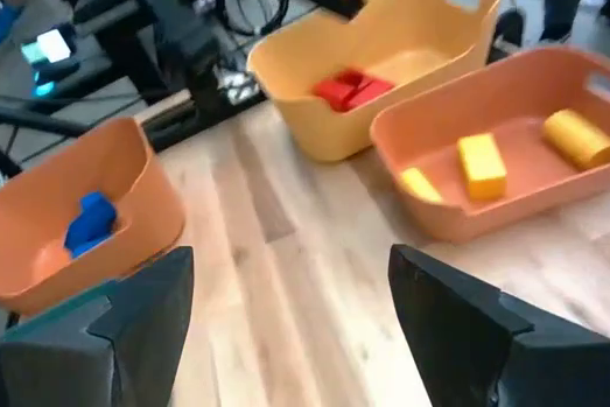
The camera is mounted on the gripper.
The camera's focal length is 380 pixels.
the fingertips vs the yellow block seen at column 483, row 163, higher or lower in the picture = lower
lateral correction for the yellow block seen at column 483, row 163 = right
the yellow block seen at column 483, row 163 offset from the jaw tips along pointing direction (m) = 0.257
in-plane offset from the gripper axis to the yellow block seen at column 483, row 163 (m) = right by 0.214 and down by 0.039
